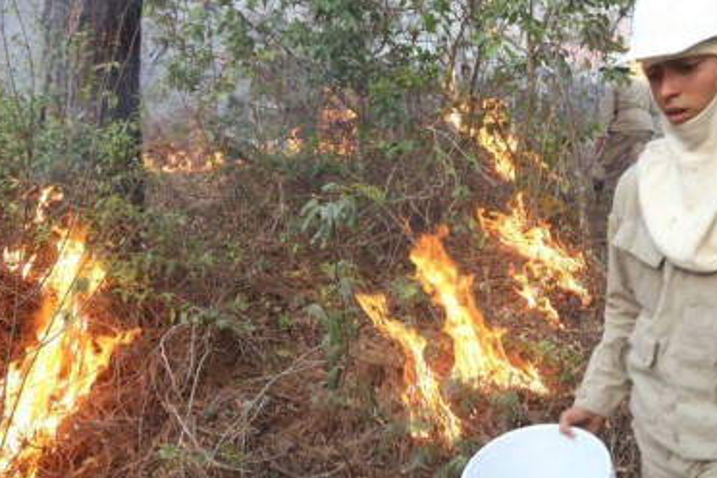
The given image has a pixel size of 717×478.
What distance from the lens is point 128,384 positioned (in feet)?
14.5

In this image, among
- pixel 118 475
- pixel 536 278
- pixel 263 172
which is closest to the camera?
pixel 118 475

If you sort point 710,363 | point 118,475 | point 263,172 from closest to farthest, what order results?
point 710,363
point 118,475
point 263,172

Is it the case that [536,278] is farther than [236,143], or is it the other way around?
[236,143]

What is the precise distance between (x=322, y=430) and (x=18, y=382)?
1.66 metres

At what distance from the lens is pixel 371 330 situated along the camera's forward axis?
16.2ft

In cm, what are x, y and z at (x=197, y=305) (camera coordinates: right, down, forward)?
(-107, 45, 492)

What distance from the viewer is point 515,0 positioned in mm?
5058

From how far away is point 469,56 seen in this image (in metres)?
6.40

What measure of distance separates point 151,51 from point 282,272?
9.52ft

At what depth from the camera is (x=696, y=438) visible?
193 centimetres

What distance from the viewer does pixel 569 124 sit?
19.5 ft

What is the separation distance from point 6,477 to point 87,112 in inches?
105

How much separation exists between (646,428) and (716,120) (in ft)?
3.09

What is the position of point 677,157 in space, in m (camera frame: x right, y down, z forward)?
(0.91, -0.23, 1.97)

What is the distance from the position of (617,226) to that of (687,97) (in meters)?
0.53

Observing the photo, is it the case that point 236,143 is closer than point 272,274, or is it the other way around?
point 272,274

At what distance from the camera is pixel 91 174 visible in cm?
505

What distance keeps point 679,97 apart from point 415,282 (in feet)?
10.6

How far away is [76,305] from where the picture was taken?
4.43 metres

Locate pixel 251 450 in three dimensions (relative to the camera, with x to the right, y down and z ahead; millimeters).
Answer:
(-592, 1181, 4039)

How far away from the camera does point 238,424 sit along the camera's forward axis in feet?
13.3

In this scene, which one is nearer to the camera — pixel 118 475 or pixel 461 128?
pixel 118 475
